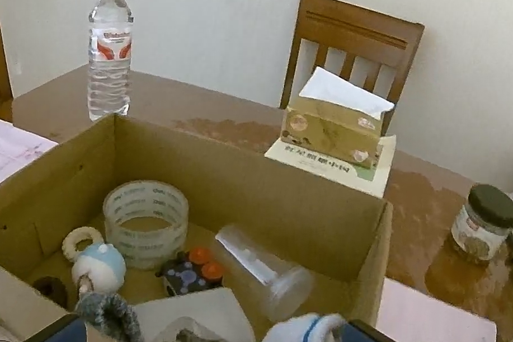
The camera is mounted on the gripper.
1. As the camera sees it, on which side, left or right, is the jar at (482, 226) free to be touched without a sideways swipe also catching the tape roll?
Right
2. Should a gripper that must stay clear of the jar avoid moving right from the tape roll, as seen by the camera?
Yes
